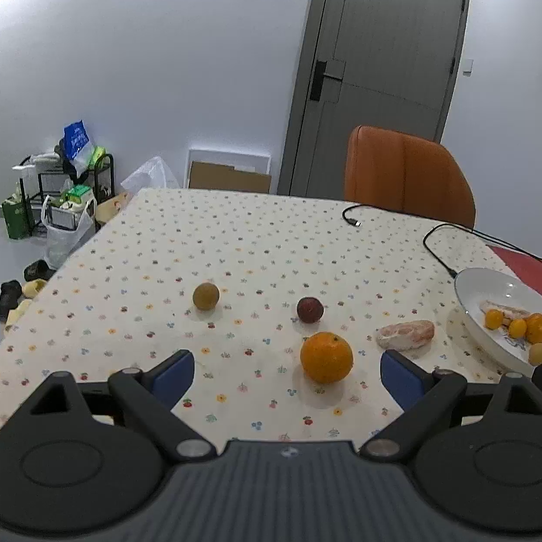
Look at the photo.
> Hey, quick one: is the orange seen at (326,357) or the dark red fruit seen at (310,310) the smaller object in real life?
the dark red fruit
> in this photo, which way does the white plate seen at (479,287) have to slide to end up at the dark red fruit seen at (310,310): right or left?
left
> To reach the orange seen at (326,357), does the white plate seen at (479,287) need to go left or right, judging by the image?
left
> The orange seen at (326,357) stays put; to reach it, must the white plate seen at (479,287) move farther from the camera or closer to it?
closer
